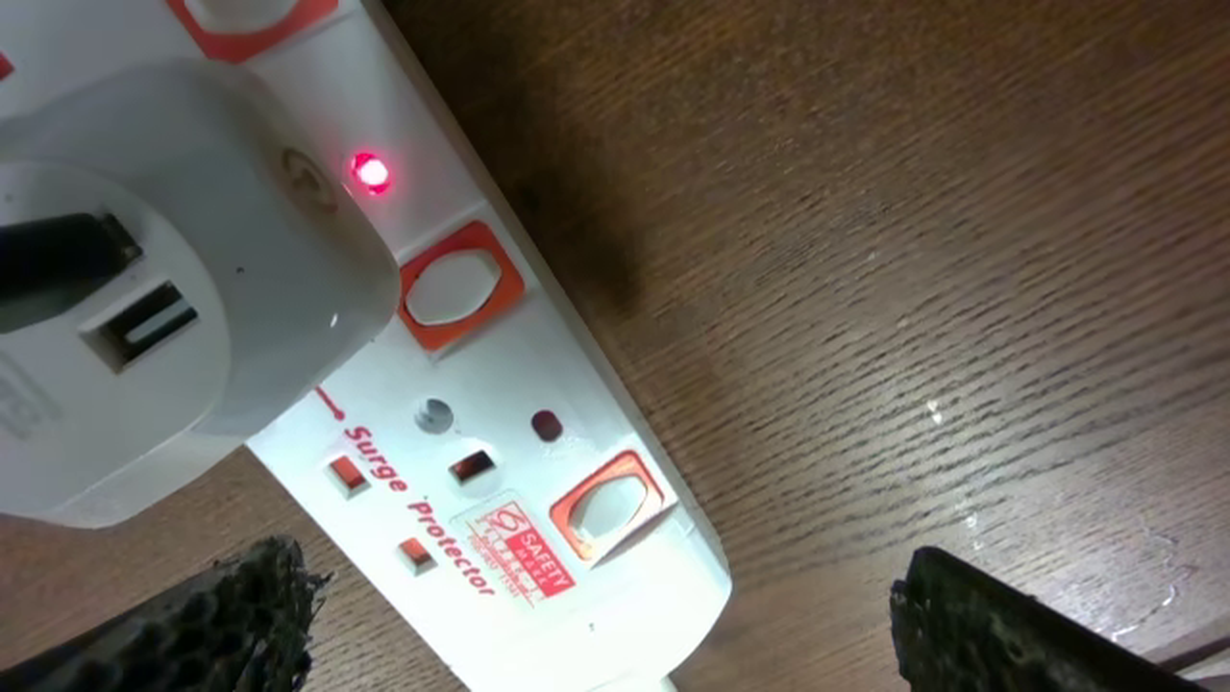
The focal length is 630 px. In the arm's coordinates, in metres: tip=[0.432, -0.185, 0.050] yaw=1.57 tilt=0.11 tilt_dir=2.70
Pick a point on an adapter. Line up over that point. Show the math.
Adapter: pixel (133, 329)
Spot straight below the gripper: (602, 467)
Gap right in the image ≈ -0.059 m
Gap up in the image ≈ 0.041 m
Image right, in the arm's axes = (cos(yaw), sin(yaw)) = (cos(1.57), sin(1.57)) = (0.001, 1.000)
Image up, in the arm's axes = (-sin(yaw), cos(yaw)) = (-1.000, 0.001)
Move = gap right × image right + gap up × image up = -0.059 × (0.001, 1.000) + 0.041 × (-1.000, 0.001) = (-0.041, -0.059) m
Target = tip + move = (0.432, -0.185) + (-0.041, -0.059) = (0.391, -0.244) m
Distance to move = √((-0.041)² + (-0.059)²) = 0.072 m
Lined up already (within 0.02 m)? 0.072 ≥ 0.02, so no
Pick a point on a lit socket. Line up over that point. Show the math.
Lit socket: pixel (519, 479)
Spot straight below the gripper: (602, 467)
Gap right in the image ≈ -0.016 m
Gap up in the image ≈ -0.001 m
Image right, in the arm's axes = (cos(yaw), sin(yaw)) = (cos(1.57), sin(1.57)) = (0.001, 1.000)
Image up, in the arm's axes = (-sin(yaw), cos(yaw)) = (-1.000, 0.001)
Move = gap right × image right + gap up × image up = -0.016 × (0.001, 1.000) + (-0.001) × (-1.000, 0.001) = (0.001, -0.016) m
Target = tip + move = (0.432, -0.185) + (0.001, -0.016) = (0.433, -0.201) m
Distance to move = √(0.001² + (-0.016)²) = 0.016 m
Lined up already (within 0.02 m)? 0.016 < 0.02, so yes
